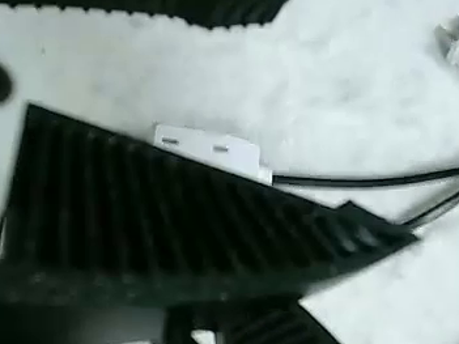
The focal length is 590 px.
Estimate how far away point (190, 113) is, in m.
0.28
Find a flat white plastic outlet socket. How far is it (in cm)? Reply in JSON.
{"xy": [211, 149], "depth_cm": 27.0}
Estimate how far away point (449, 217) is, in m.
0.27
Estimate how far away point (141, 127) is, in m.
0.27
